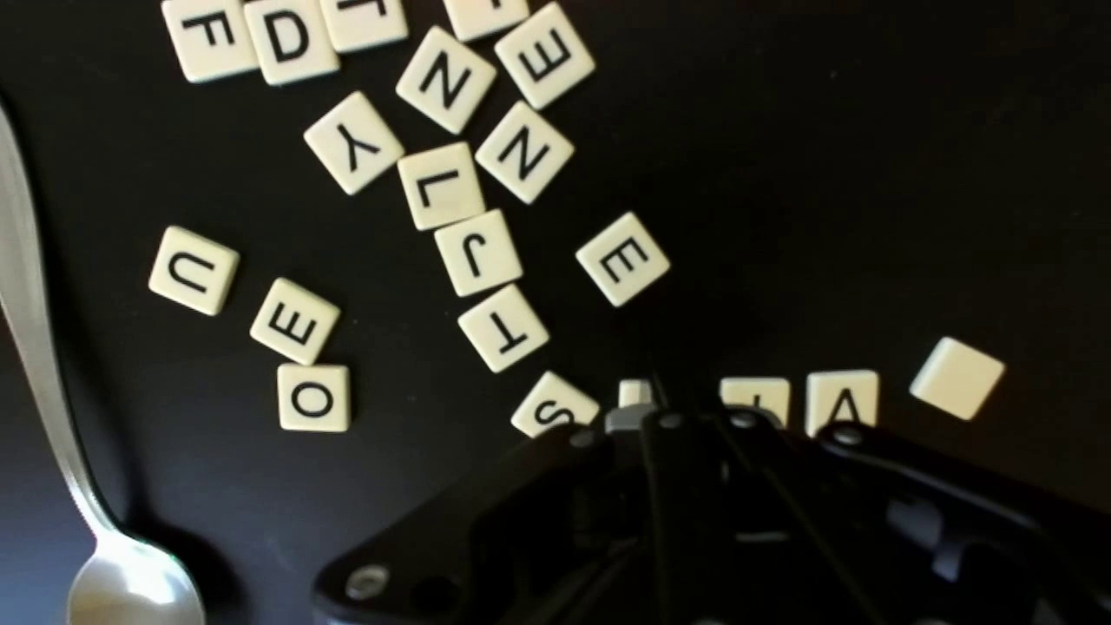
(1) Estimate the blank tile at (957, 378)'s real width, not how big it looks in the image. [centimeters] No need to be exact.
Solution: 2 cm
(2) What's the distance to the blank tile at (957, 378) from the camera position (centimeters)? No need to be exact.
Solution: 18 cm
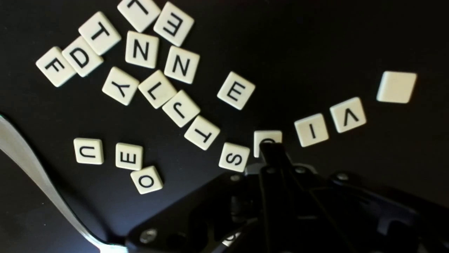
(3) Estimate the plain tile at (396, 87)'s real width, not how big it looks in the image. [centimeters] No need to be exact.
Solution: 2 cm
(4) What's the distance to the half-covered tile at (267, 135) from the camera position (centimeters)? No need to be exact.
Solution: 18 cm
